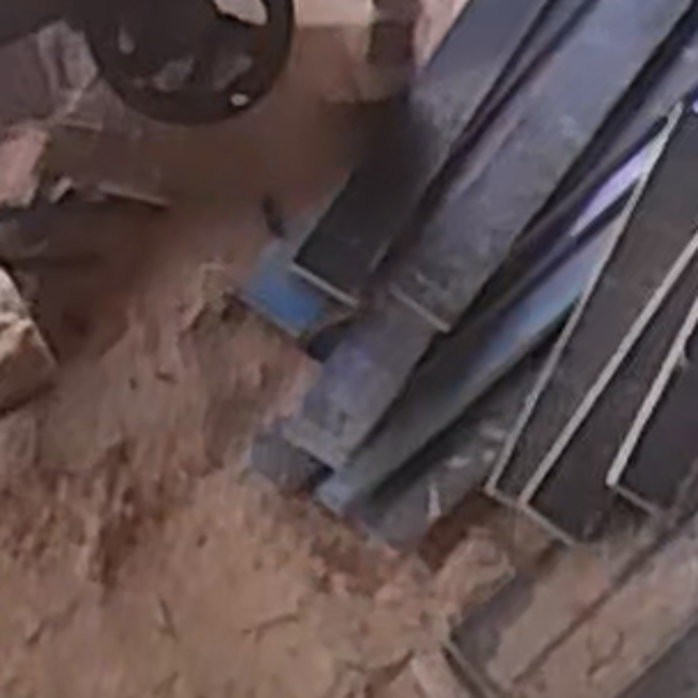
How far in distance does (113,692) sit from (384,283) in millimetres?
413

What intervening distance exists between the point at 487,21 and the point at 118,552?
567mm

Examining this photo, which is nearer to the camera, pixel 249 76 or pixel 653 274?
pixel 249 76

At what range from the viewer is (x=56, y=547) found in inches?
57.20

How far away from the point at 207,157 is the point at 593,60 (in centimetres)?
38.1

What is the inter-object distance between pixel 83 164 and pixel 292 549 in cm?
37.3

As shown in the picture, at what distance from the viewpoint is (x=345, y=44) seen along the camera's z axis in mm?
1426

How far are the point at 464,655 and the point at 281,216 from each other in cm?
40.1

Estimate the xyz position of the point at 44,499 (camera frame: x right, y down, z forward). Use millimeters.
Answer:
(-253, 124, 1447)

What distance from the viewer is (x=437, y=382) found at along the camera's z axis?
150.9 cm

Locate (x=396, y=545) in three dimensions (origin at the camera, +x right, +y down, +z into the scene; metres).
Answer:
(0.040, 0.167, 1.490)

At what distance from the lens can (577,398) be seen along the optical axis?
1.51m

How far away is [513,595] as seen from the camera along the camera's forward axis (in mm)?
1489

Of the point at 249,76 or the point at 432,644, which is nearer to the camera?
the point at 249,76

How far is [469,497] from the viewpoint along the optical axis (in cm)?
150.2

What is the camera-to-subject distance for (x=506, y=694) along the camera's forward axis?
1467 millimetres

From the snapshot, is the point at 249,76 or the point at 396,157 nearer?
the point at 249,76

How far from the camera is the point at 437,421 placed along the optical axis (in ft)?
4.94

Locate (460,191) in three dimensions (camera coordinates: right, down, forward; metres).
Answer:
(0.098, -0.138, 1.505)

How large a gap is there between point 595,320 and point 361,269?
0.21 metres

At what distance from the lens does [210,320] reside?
4.836 ft
